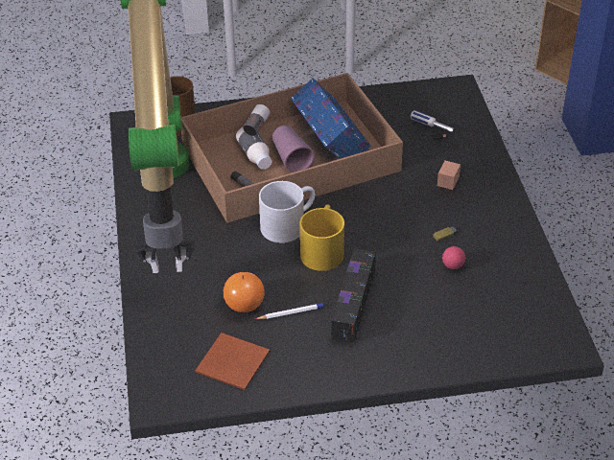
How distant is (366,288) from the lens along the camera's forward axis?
211.6 cm

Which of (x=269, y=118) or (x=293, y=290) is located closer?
(x=293, y=290)

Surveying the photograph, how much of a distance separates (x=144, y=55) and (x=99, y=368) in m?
1.193

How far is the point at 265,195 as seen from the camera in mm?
2265

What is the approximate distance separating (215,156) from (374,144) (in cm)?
33.3

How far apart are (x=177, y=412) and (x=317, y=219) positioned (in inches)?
18.63

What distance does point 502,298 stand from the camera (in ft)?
7.050

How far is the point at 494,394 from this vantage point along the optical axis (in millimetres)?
2860

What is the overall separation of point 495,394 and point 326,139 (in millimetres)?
871

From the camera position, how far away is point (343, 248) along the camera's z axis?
2.220 metres

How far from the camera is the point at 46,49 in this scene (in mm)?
3944

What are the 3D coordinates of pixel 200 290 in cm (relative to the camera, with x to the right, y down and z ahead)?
(-19.4, 11.2, 217.1)

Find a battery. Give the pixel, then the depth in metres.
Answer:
[256, 120], 2.405 metres

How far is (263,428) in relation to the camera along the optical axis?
2.792 metres

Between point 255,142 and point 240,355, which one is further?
point 255,142

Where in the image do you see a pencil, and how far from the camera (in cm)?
[292,311], 212.0 cm

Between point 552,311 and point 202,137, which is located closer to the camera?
point 552,311

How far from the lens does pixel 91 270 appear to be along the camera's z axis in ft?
10.438

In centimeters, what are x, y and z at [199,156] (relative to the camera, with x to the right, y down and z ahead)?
(-21.6, -14.7, 236.4)
